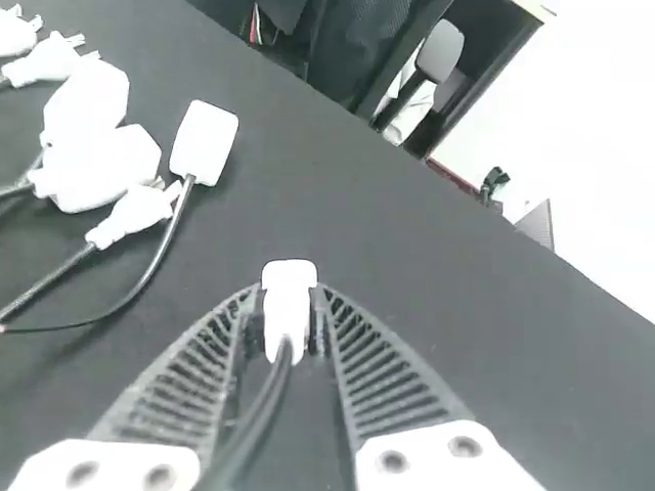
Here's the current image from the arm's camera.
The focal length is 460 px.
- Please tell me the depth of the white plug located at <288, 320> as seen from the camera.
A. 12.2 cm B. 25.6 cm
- A
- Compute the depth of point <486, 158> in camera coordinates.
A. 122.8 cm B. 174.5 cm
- A
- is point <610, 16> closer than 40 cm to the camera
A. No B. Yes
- A
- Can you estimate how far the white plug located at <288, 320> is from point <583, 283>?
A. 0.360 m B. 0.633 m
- A
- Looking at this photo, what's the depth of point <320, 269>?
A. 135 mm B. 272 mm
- B
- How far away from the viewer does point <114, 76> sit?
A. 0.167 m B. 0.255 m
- B
